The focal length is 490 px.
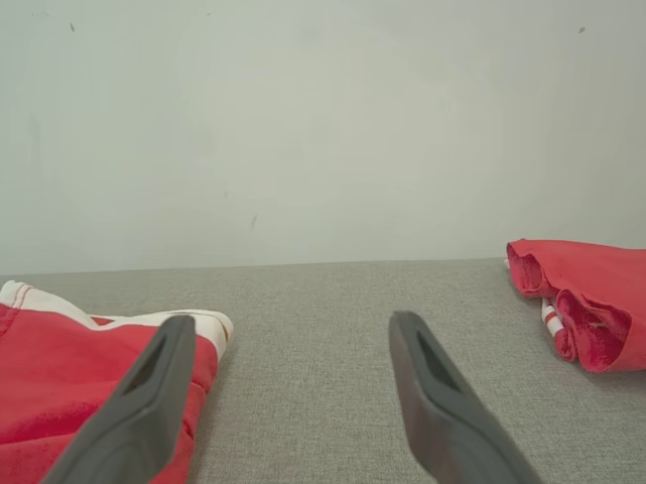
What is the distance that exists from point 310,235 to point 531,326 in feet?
1.19

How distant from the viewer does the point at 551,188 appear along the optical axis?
2.053ft

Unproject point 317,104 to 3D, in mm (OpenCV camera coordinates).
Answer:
(-7, -162, 614)

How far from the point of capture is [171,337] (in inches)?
3.89

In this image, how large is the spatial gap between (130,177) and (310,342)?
427mm

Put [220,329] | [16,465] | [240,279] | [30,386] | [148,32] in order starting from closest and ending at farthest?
[16,465] → [30,386] → [220,329] → [240,279] → [148,32]

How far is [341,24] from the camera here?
588 mm

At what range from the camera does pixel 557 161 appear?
617 mm

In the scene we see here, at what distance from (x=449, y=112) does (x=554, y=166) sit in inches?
5.74

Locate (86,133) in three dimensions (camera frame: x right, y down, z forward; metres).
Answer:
(-0.300, -0.138, 0.640)

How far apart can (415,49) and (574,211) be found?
0.919 ft

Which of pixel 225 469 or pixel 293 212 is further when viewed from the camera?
pixel 293 212

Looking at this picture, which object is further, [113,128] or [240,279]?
[113,128]

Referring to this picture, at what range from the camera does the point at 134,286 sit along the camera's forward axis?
0.44 m

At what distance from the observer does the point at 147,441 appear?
0.08 metres

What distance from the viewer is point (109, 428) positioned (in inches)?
2.90

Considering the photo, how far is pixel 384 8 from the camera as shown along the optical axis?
58.2cm

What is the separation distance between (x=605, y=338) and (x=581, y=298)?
0.099 ft

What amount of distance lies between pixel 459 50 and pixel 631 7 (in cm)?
18.5

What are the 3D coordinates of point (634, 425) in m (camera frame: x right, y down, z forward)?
(0.168, 0.098, 0.252)

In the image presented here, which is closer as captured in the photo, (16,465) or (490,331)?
(16,465)

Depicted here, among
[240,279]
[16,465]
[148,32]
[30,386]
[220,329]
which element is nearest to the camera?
[16,465]

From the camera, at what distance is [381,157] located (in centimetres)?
62.7
